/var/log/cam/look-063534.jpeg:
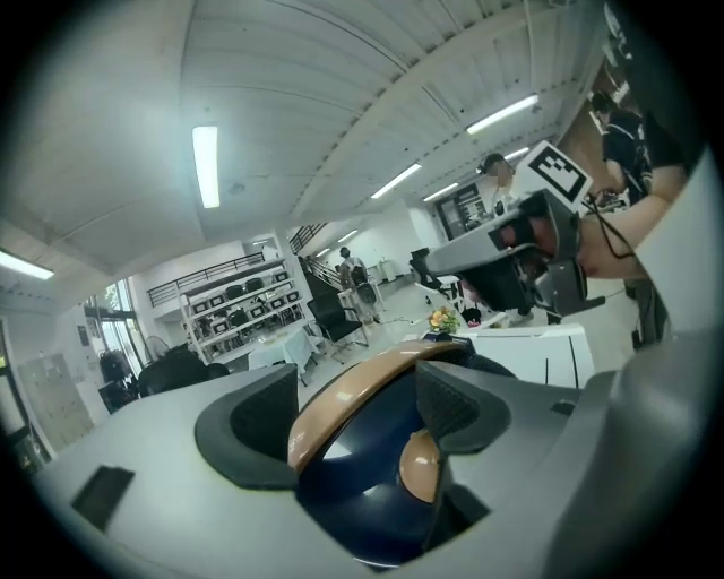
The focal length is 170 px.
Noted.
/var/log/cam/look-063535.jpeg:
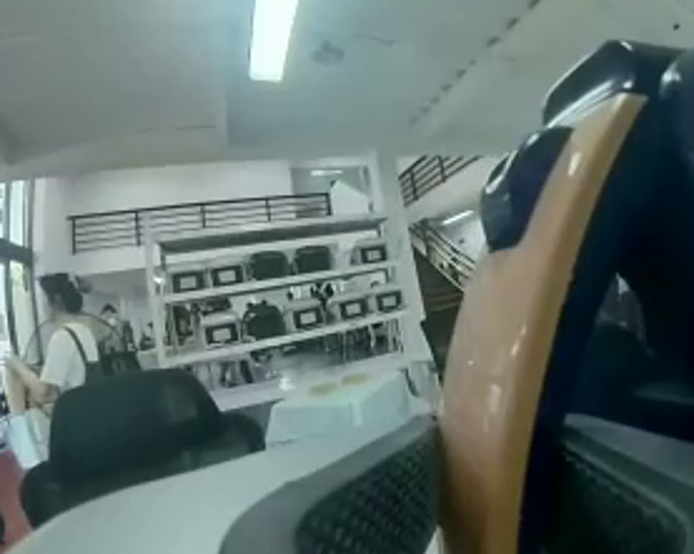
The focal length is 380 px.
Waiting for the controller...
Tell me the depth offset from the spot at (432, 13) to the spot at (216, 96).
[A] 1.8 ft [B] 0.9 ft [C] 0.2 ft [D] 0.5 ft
[A]
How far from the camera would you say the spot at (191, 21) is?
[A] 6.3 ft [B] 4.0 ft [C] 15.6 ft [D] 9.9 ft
[A]
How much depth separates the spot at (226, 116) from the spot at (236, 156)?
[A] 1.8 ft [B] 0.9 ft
[A]
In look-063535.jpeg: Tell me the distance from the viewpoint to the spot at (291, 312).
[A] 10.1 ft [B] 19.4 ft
[A]
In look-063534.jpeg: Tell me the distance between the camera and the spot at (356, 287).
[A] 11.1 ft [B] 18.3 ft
[A]
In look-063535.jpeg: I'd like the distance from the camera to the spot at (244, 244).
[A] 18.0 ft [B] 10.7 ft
[B]
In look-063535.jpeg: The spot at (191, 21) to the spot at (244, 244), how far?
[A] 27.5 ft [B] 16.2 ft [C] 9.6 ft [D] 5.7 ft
[D]
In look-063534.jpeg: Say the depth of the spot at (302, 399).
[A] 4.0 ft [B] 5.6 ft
[B]
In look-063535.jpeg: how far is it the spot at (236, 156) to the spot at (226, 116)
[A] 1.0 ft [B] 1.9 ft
[B]
